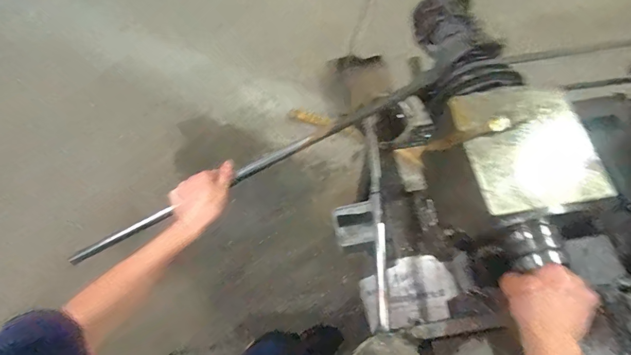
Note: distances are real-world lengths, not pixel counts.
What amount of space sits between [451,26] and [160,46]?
1268 millimetres

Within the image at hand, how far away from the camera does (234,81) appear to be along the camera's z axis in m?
1.718

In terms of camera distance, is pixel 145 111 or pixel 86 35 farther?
pixel 145 111

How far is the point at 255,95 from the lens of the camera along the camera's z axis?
68.80 inches

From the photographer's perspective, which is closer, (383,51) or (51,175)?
(51,175)

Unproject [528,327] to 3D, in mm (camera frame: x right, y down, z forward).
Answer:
(230, 162, 409)

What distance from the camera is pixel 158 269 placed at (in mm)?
1424

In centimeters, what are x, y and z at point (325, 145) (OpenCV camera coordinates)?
(4.1, -13.8, 162.8)

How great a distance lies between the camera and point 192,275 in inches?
56.68

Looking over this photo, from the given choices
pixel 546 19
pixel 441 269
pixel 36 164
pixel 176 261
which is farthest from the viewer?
pixel 546 19

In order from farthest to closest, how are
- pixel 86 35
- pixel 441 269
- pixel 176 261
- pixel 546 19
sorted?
pixel 546 19 → pixel 176 261 → pixel 86 35 → pixel 441 269

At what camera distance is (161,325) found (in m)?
1.346

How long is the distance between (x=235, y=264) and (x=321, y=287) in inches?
13.51

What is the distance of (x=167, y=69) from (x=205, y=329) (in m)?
1.070

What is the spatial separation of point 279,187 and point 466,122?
3.870ft

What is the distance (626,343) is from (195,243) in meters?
1.331

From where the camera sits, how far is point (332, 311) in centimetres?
141.8

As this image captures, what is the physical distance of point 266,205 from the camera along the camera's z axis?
157.5 centimetres

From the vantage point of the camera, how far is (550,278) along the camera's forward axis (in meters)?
0.432

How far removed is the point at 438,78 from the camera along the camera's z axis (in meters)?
0.609

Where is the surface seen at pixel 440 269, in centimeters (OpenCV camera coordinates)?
(23.0, 17.0, 69.9)

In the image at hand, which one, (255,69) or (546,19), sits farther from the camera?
(546,19)

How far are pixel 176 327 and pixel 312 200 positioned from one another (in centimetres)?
68.4
